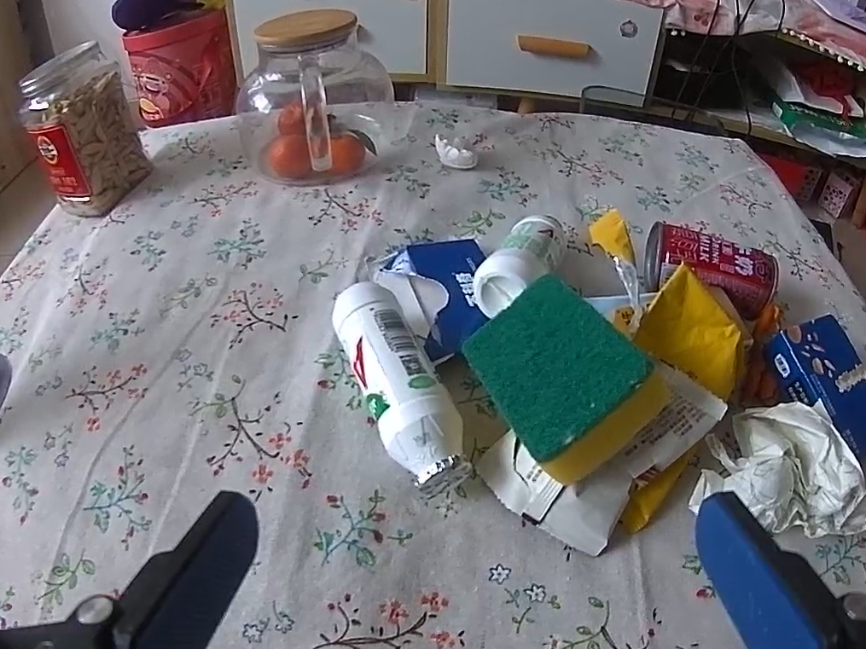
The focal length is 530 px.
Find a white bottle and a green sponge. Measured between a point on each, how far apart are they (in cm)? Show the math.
White bottle: pixel (415, 416), depth ≈ 22.7 cm
Green sponge: pixel (562, 378), depth ≈ 20.9 cm
Offset across the image ≈ 6.3 cm
Depth offset = 22.7 − 20.9 = 1.8 cm
Distance = √(offset across the image² + depth offset²) = √(6.3² + 1.8²) = 6.6 cm
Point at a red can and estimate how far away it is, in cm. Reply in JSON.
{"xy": [747, 274], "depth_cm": 29.7}
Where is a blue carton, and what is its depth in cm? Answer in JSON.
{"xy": [814, 358], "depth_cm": 26.1}
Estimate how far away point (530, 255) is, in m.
0.277
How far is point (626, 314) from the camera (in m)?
0.280
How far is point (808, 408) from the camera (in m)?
0.231
